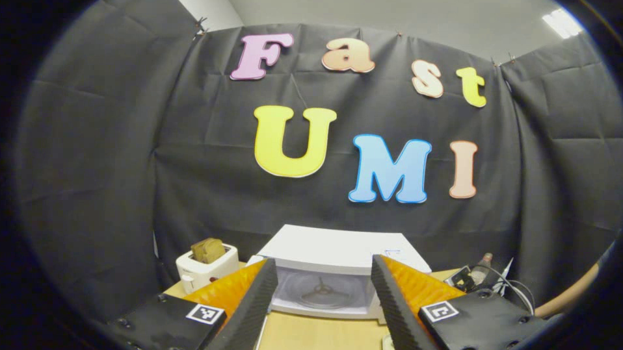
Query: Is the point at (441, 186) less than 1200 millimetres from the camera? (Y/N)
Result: Y
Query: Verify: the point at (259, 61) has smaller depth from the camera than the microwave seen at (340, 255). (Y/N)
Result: N
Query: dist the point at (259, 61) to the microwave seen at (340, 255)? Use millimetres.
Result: approximately 1001 millimetres
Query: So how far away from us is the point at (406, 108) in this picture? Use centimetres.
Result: approximately 83.1 centimetres
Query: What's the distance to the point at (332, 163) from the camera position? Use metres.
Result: approximately 0.847 metres
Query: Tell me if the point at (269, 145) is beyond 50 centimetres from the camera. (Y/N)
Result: Y
